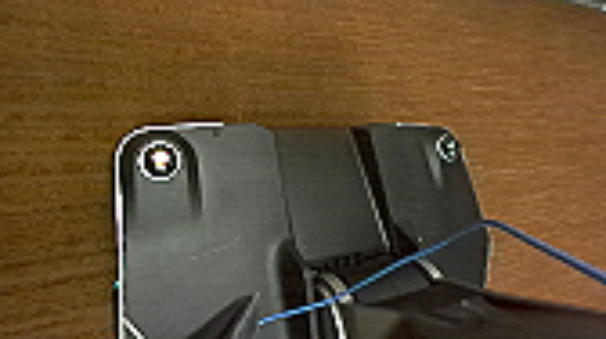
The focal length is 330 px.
What's the distance to pixel column 174, row 297 from the camera position? Roughly is fine.
Answer: About 42 cm.
Need the closer of pixel column 48, row 109 and pixel column 16, row 319 to the camera.
Answer: pixel column 16, row 319
Find the distance between pixel column 174, row 297 and pixel column 48, row 109. Roughly is fine.
Answer: 53 cm or so.
Any idea how far pixel column 200, row 41 is from pixel column 261, row 149? Roughly is fine.
Answer: It's about 49 cm.
Estimate depth: pixel column 261, row 149. Roughly is fine.
Answer: The depth is 52 cm.
What's the straight distance from pixel column 229, row 55 over to pixel column 16, row 319? Roughly is fine.
Answer: About 69 cm apart.
Give me the depth of pixel column 200, row 41. Roughly is fine.
Answer: It's 84 cm away.
Tell me the distance between the camera and pixel column 229, row 55. Roughly is fine.
Answer: Estimated at 83 cm.
